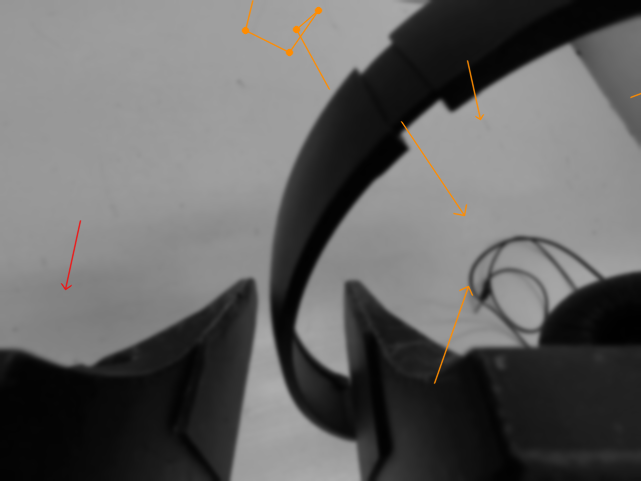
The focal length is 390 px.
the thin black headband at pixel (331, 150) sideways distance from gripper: Right 0.009 m
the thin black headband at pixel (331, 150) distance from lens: 0.070 m
